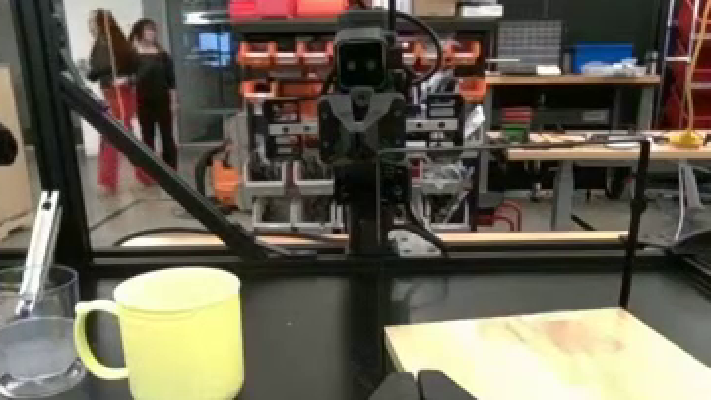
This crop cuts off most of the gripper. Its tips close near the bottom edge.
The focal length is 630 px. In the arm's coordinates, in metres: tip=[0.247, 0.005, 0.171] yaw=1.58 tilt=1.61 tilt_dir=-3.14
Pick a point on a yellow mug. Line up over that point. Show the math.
Yellow mug: pixel (176, 337)
Spot straight below the gripper: below the picture
Gap right in the picture ≈ -0.127 m
Gap up in the picture ≈ 0.288 m
Picture right, in the arm's axes = (cos(yaw), sin(yaw)) = (cos(1.58), sin(1.58)) = (-0.009, 1.000)
Picture up, in the arm's axes = (-sin(yaw), cos(yaw)) = (-1.000, -0.009)
Move = gap right × picture right + gap up × picture up = -0.127 × (-0.009, 1.000) + 0.288 × (-1.000, -0.009) = (-0.287, -0.130) m
New position = tip + move = (0.247, 0.005) + (-0.287, -0.130) = (-0.040, -0.125) m
Length of the move = √((-0.287)² + (-0.130)²) = 0.315 m
Lined up before moving (within 0.02 m)? 0.315 ≥ 0.02, so no
